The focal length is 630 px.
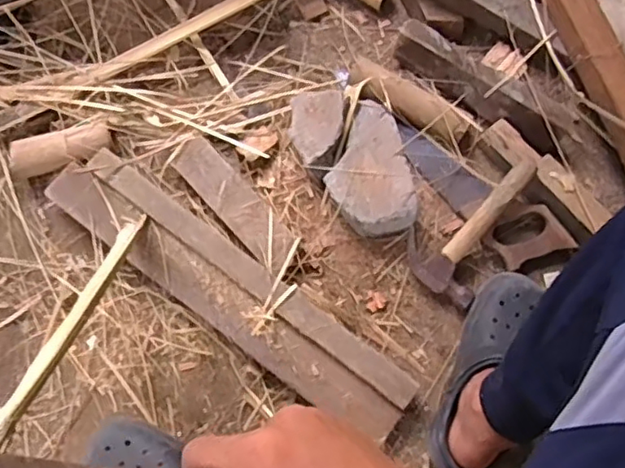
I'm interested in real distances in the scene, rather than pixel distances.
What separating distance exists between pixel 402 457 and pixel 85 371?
0.440 m

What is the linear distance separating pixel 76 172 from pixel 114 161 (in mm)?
53

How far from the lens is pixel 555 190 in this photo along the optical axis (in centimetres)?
84.0

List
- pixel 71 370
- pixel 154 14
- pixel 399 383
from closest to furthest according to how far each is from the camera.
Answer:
pixel 399 383 → pixel 71 370 → pixel 154 14

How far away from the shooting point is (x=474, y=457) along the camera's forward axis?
72.8cm

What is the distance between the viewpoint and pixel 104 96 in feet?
3.031

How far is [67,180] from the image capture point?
34.24 inches

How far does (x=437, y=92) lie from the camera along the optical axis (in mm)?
907

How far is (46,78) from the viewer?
90.3 centimetres

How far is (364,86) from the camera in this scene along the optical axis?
87.2 centimetres

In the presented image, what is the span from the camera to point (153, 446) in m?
0.766

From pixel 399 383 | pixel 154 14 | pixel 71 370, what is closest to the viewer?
pixel 399 383

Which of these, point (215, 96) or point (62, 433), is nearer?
point (62, 433)

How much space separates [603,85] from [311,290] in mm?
500

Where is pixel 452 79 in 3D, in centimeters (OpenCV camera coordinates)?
(20.2, -22.3, 89.8)

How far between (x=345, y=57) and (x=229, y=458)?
78.2cm

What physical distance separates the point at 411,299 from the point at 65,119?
55.4 centimetres

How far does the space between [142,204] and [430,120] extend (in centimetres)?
41.7

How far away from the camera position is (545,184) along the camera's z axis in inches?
33.20

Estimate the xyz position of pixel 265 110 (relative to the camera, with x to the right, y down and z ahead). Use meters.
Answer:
(-0.069, -0.181, 0.923)

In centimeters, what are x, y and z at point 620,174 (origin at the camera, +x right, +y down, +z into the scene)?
(44.0, -8.5, 88.5)

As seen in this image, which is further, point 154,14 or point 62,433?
point 154,14

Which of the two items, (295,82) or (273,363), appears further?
(295,82)
